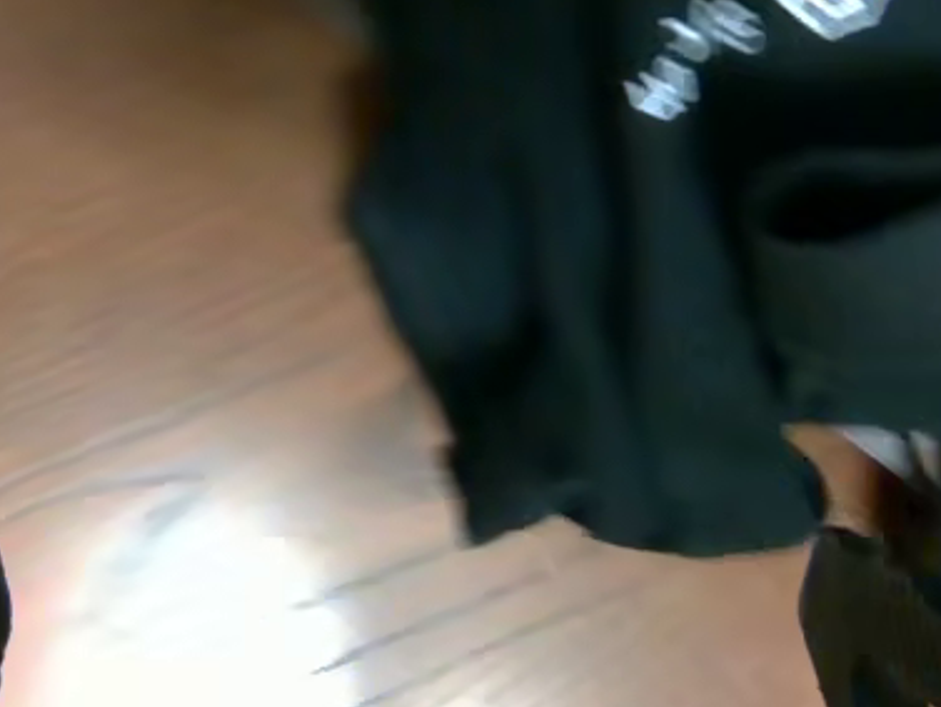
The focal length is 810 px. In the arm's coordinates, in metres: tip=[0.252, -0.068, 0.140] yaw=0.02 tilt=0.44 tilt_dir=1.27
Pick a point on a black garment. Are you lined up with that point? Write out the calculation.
Black garment: pixel (889, 246)
Spot straight below the gripper: (324, 412)
Error right in the image ≈ 0.129 m
Error up in the image ≈ 0.048 m
Image right, in the arm's axes = (cos(yaw), sin(yaw)) = (cos(0.02), sin(0.02)) = (1.000, 0.020)
Image up, in the arm's axes = (-sin(yaw), cos(yaw)) = (-0.020, 1.000)
Move = error right · image right + error up · image up = 0.129 · (1.000, 0.020) + 0.048 · (-0.020, 1.000) = (0.128, 0.051) m
New position = tip + move = (0.252, -0.068) + (0.128, 0.051) = (0.380, -0.017) m
Length of the move = √(0.128² + 0.051²) = 0.138 m
Lined up (within 0.02 m)? 0.138 ≥ 0.02, so no
